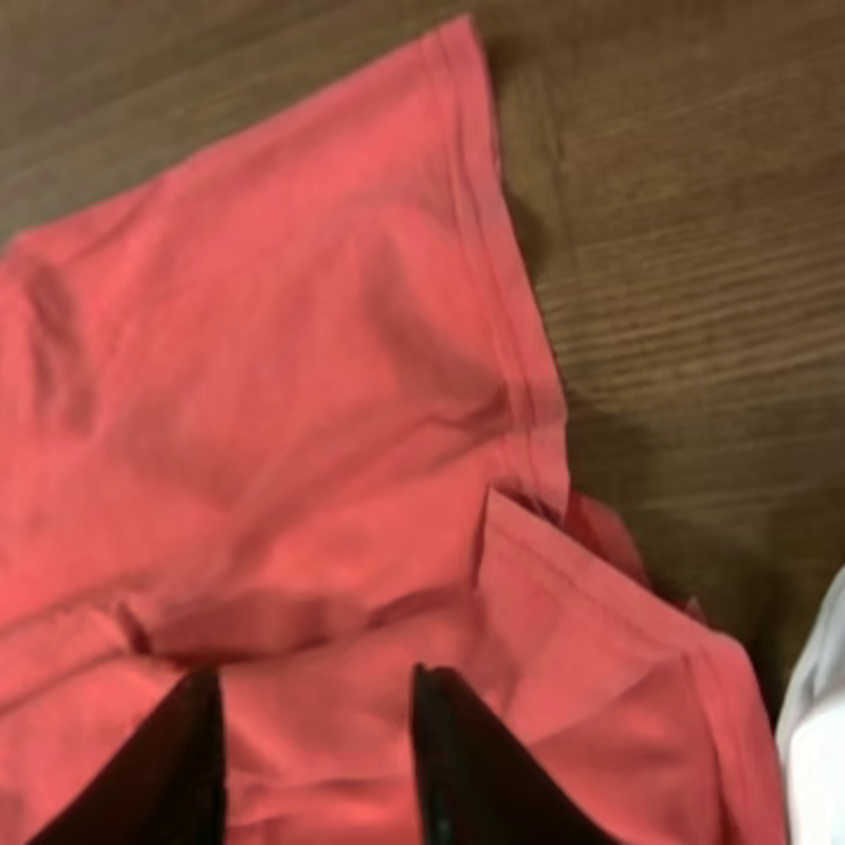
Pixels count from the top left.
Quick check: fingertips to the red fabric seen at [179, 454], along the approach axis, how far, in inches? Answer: 6.1
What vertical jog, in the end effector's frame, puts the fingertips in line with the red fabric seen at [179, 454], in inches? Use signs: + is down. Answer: 1.8
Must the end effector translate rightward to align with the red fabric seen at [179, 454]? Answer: no
